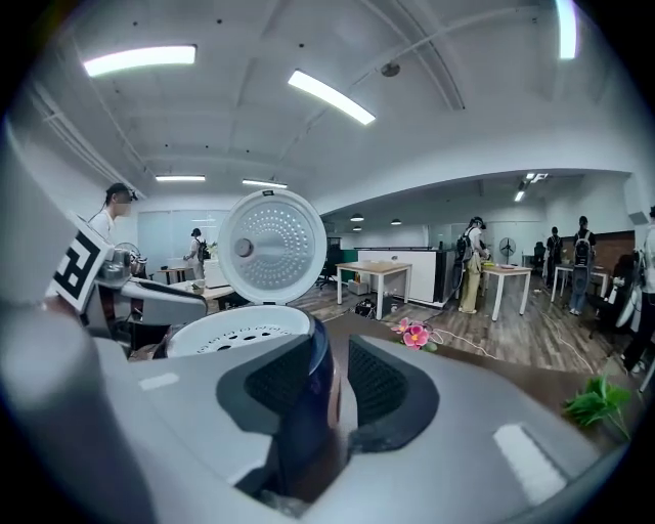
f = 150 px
whether point column 342, row 162 is farther from the viewer than point column 214, row 257
True or false? Answer: true
Which is at less depth: point column 271, row 205 or point column 215, row 263? Answer: point column 271, row 205
Checking: how far is point column 376, row 293 from my camera right now? Answer: 3.24 meters
camera to point column 359, row 276 distance pls Answer: 3.29 meters
